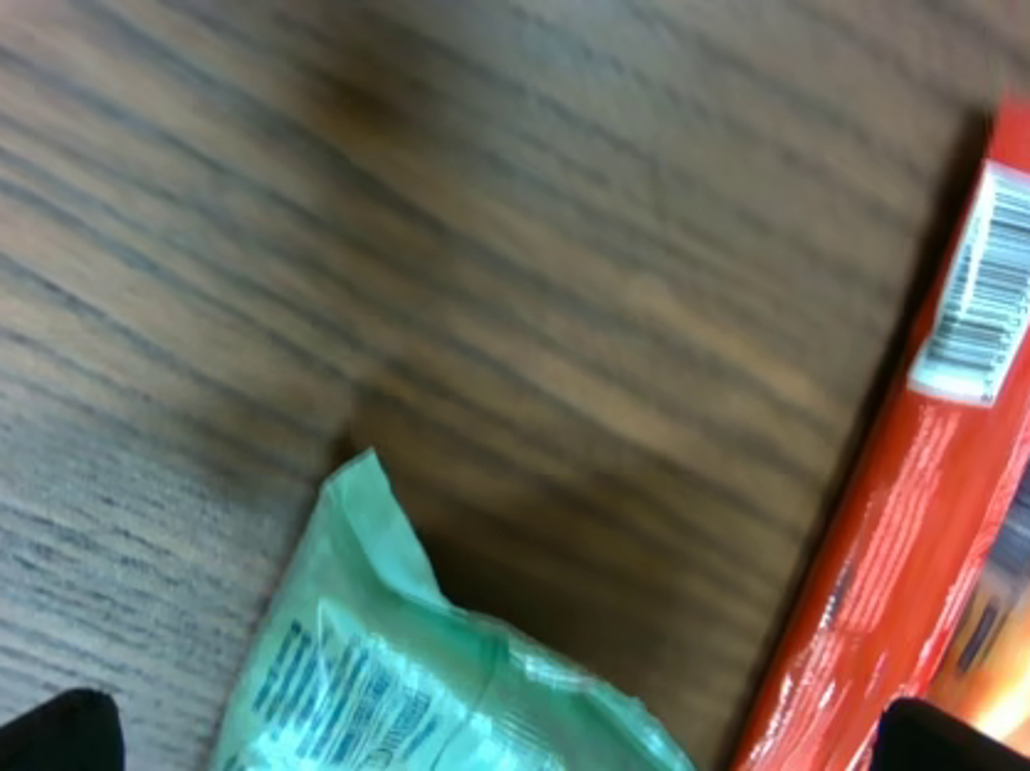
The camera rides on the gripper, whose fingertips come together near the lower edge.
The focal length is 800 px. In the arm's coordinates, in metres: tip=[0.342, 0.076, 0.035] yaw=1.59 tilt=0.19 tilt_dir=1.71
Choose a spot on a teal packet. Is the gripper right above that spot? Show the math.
Teal packet: pixel (435, 762)
Going straight down, the gripper lands at: (479, 652)
Gap right in the image ≈ -0.006 m
Gap up in the image ≈ -0.019 m
Image right, in the arm's axes = (cos(yaw), sin(yaw)) = (cos(1.59), sin(1.59)) = (-0.019, 1.000)
Image up, in the arm's axes = (-sin(yaw), cos(yaw)) = (-1.000, -0.019)
Move = gap right × image right + gap up × image up = -0.006 × (-0.019, 1.000) + (-0.019) × (-1.000, -0.019) = (0.019, -0.006) m
Target = tip + move = (0.342, 0.076) + (0.019, -0.006) = (0.361, 0.070) m
Length of the move = √(0.019² + (-0.006)²) = 0.01992 m
Lined up (within 0.02 m)? 0.01992 < 0.02, so yes
